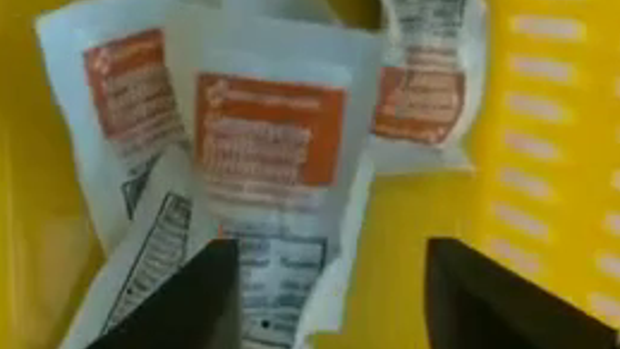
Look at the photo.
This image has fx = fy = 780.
- point (x=185, y=226) or point (x=429, y=135) nearer to camera
[A] point (x=185, y=226)
[B] point (x=429, y=135)
- [A] point (x=185, y=226)
- distance point (x=548, y=219) and point (x=185, y=226)
[A] 6.4 cm
[B] 3.6 cm
[C] 2.1 cm
[D] 11.1 cm
- [A] 6.4 cm
- I'd like the distance from the camera to point (x=290, y=153).
[A] 39.4 cm
[B] 20.7 cm
[C] 5.7 cm
[D] 10.8 cm
- [D] 10.8 cm
- Is point (x=494, y=161) less than 20 cm away from where the picture was taken?
[A] No
[B] Yes
- [B] Yes
- Determine whether point (x=470, y=118) is positioned at a distance of less than 10 cm from the camera.
[A] Yes
[B] No
- [B] No
- Can you measure point (x=214, y=70) to point (x=494, y=161)?
[A] 6.5 cm
[B] 4.5 cm
[C] 2.1 cm
[D] 3.1 cm
- [A] 6.5 cm
